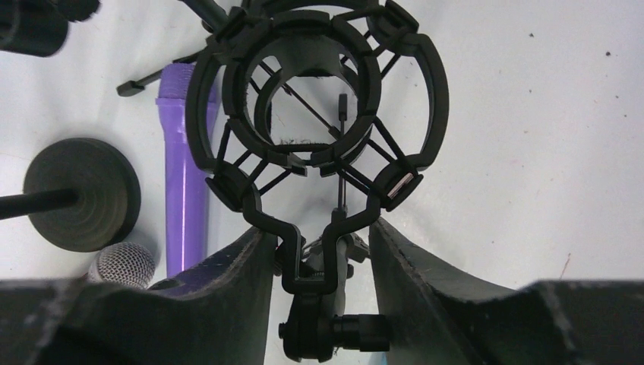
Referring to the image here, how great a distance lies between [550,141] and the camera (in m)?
0.280

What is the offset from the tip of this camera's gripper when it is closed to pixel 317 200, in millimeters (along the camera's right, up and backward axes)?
(-6, 2, -150)

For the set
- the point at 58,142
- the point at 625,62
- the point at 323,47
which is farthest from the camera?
the point at 58,142

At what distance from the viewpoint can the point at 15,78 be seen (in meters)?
0.311

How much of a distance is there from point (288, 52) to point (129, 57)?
0.827 feet

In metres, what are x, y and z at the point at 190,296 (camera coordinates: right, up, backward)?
(-0.023, -0.019, -0.056)

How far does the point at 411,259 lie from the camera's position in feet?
0.303

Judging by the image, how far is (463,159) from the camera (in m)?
0.287

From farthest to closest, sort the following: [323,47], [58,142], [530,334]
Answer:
[58,142] → [323,47] → [530,334]

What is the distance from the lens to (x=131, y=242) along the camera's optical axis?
0.297 meters

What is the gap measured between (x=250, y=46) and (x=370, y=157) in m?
0.192

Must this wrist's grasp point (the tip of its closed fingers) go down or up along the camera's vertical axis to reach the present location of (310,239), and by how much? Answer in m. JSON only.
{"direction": "down", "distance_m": 0.034}

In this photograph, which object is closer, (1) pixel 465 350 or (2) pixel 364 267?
(1) pixel 465 350

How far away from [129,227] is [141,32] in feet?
0.599

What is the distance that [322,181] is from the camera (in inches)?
11.73

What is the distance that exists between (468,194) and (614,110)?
13.8 cm

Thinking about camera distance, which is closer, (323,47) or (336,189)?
(323,47)

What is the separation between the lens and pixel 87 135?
0.311m

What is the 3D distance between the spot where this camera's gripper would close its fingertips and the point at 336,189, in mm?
149

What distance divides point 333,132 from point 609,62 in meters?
0.238

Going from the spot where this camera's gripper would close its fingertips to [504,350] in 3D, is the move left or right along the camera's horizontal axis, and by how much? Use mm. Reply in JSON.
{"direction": "right", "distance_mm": 25}

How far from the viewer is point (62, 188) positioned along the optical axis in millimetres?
297

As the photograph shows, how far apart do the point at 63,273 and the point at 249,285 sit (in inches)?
13.55

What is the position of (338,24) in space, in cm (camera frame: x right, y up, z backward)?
(0.5, 5.4, -11.1)

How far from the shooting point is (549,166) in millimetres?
282

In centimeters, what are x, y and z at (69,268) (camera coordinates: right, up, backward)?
(-25.6, -8.4, -32.5)

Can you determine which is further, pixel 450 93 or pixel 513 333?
pixel 450 93
